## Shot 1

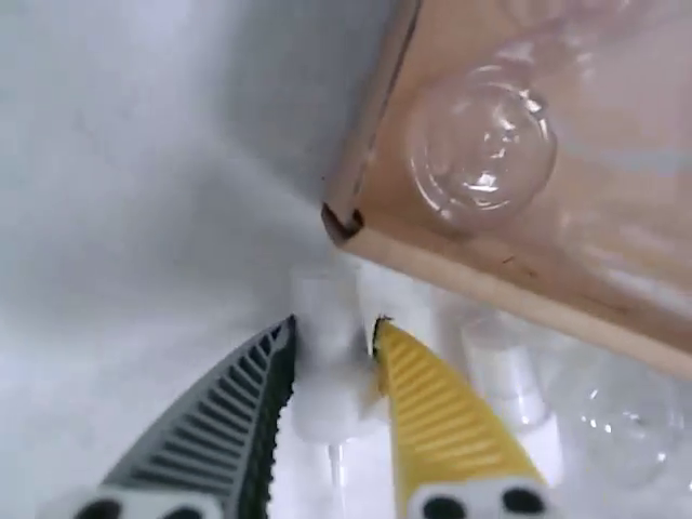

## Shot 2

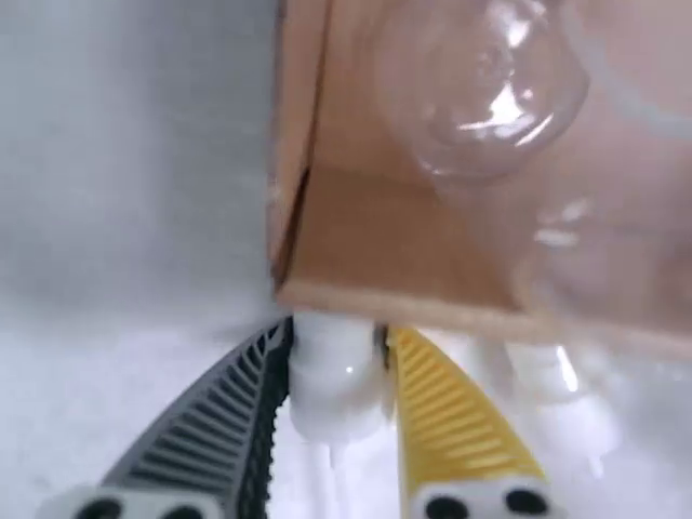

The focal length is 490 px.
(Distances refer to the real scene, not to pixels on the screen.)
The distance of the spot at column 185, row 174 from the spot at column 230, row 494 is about 74 mm.
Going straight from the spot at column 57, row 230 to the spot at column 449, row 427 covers 105 mm.
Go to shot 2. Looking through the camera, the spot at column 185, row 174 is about 119 mm away.
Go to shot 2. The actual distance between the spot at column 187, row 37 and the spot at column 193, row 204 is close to 38 mm.
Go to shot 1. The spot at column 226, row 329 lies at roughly 129 mm from the camera.
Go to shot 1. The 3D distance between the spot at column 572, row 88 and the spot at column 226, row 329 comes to 110 mm.
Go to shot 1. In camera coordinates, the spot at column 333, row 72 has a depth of 121 mm.
